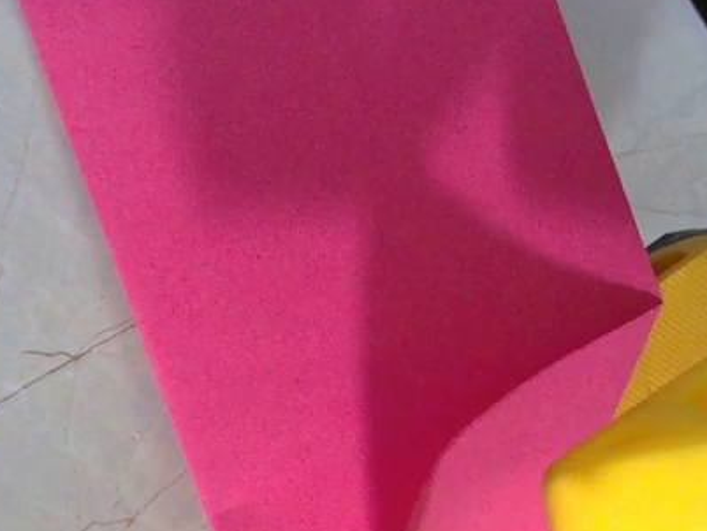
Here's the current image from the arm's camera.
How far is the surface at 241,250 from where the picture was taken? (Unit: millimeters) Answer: 125
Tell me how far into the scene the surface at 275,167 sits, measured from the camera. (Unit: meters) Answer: 0.127
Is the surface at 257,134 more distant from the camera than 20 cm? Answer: nope
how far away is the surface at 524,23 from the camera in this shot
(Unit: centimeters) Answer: 13.8
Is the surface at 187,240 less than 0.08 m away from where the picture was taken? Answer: nope
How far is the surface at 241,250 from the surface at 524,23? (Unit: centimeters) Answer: 7.1
